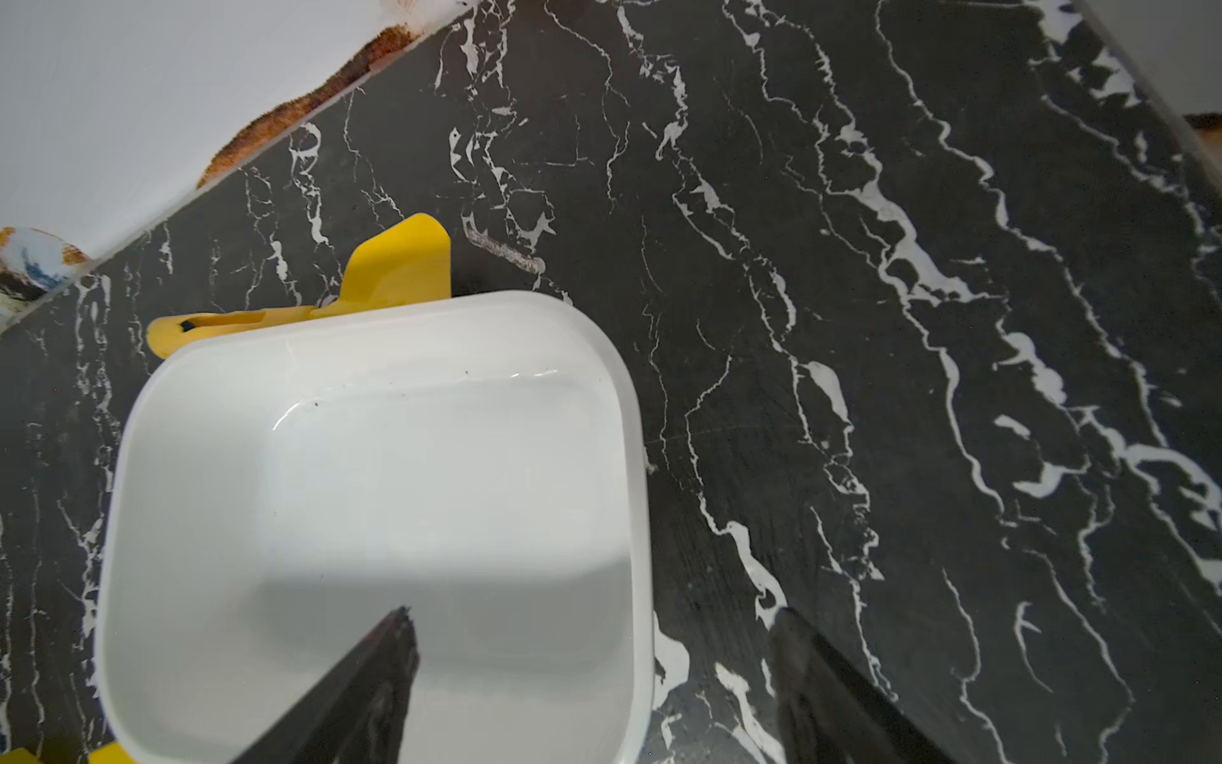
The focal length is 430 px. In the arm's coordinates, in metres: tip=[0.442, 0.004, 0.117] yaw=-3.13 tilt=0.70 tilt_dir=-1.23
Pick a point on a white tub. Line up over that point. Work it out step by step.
White tub: at (370, 344)
Spot straight below the gripper: (655, 555)
Gap right in the image ≈ -0.125 m
Gap up in the image ≈ 0.087 m
Image right, in the arm's axes = (cos(yaw), sin(yaw)) = (cos(-3.13), sin(-3.13)) = (-1.000, -0.012)
Image up, in the arm's axes = (-sin(yaw), cos(yaw)) = (0.012, -1.000)
Move = gap right × image right + gap up × image up = -0.125 × (-1.000, -0.012) + 0.087 × (0.012, -1.000) = (0.126, -0.085) m
Goal = tip + move = (0.442, 0.004) + (0.126, -0.085) = (0.568, -0.081) m
Length of the move = √(0.126² + (-0.085)²) = 0.152 m
Lined up already (within 0.02 m)? 0.152 ≥ 0.02, so no
